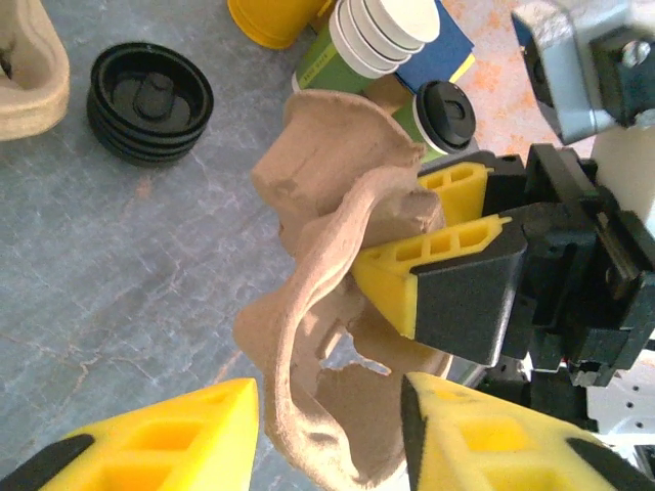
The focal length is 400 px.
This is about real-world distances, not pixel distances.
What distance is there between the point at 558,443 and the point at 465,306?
3.40 inches

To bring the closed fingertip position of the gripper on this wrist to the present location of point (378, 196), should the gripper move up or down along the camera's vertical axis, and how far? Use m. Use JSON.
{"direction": "up", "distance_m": 0.051}

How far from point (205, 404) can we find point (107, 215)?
1.003ft

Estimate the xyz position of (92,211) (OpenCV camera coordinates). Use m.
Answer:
(-0.188, -0.029, 0.327)

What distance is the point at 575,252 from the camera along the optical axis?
0.129 meters

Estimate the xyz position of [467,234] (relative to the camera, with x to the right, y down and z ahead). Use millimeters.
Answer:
(54, -4, 149)

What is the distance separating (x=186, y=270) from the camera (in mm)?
360

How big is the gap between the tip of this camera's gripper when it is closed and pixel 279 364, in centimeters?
1.4

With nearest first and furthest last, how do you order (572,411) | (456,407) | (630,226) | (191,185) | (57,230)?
(456,407) < (630,226) < (57,230) < (191,185) < (572,411)

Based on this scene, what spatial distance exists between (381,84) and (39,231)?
42.0 centimetres

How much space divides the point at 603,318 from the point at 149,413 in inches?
5.30

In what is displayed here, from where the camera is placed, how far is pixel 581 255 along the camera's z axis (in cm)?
13.0

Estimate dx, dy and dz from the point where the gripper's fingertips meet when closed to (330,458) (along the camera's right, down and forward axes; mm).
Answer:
(1, 28, 24)

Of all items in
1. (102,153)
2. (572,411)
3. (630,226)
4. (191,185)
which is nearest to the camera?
(630,226)

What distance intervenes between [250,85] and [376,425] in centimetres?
39.6

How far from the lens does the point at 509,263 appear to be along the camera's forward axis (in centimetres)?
13.1

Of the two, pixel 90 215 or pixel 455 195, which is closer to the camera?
pixel 455 195

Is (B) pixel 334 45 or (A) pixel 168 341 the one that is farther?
(B) pixel 334 45

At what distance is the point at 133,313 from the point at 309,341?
0.707 ft

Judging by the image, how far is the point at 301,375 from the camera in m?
0.164

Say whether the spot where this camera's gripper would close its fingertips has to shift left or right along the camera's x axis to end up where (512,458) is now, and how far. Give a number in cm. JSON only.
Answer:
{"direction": "right", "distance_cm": 2.6}

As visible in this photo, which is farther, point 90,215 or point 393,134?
point 90,215

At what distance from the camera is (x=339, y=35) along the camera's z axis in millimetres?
388

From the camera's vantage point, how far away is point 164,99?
0.331m

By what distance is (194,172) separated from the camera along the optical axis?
386 millimetres

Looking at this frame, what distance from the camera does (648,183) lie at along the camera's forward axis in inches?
4.98

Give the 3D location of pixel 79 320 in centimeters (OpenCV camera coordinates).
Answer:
(-18.6, 5.7, 30.5)
